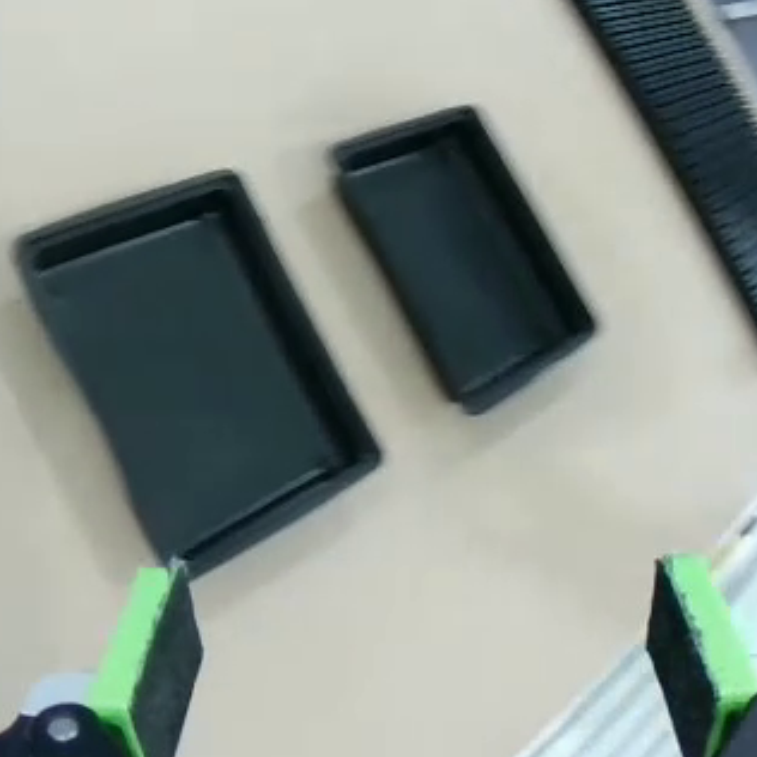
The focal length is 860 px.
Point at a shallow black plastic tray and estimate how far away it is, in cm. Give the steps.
Position in the image: (489, 300)
Opposite edges: (396, 125), (531, 379)
Size in the image = sqrt((531 - 396)^2 + (379 - 125)^2) = 288 px
Real size ≈ 18.9 cm
Distance = focal length * real size / size in the image = 860 * 18.9 / 288 = 56.4 cm
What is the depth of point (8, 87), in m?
0.449
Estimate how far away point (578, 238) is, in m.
0.665
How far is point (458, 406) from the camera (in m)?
0.547
